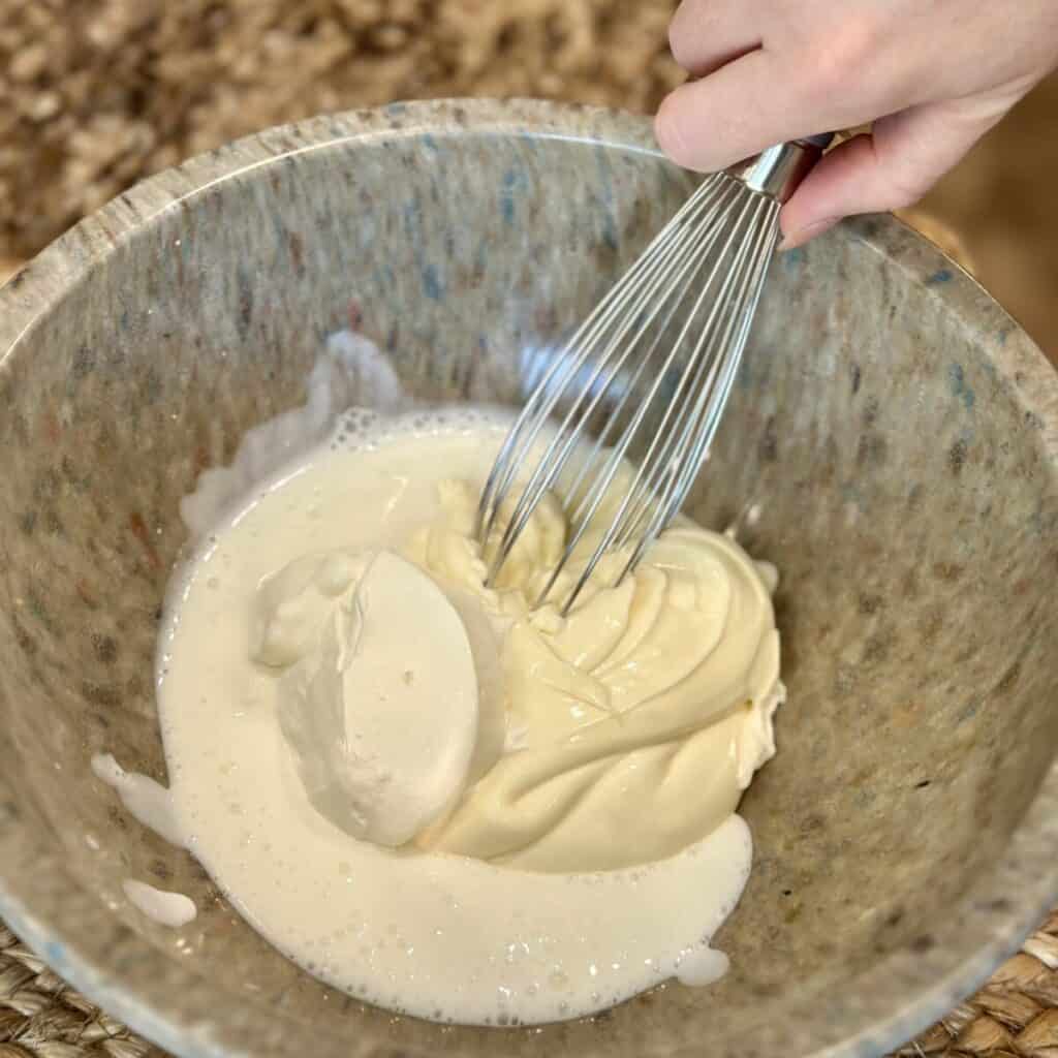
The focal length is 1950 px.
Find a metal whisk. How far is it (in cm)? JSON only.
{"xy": [646, 372], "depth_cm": 50.7}
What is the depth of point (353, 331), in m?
0.50
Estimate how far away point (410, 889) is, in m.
0.44
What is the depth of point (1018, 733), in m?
0.41
